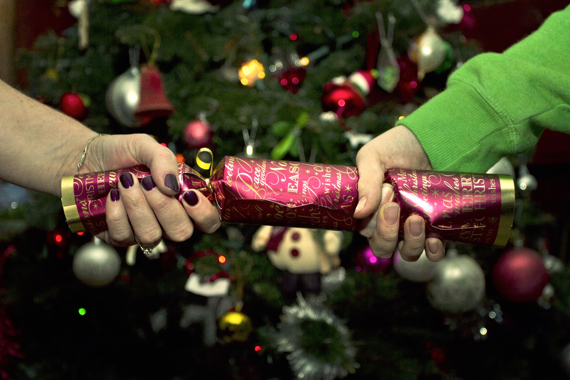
I need the width of the ribbed cuff. Roughly is fine.
7 centimeters.
check: width of the red bauble at 520,275 < 13 centimeters? Reply YES or NO.
YES.
How wide is the snowman ornament at 300,254, for grasping purposes? Roughly is fine.
9 centimeters.
How long is the maroon christmas cracker at 318,197, measured along its longest visible side? Roughly is fine.
30 centimeters.
